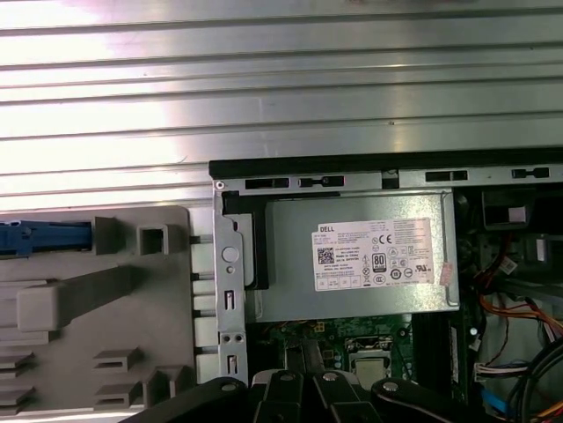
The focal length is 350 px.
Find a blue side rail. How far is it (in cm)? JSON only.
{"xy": [24, 238], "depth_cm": 24.3}
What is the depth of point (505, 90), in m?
0.391
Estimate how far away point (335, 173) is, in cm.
21.3
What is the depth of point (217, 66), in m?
0.385
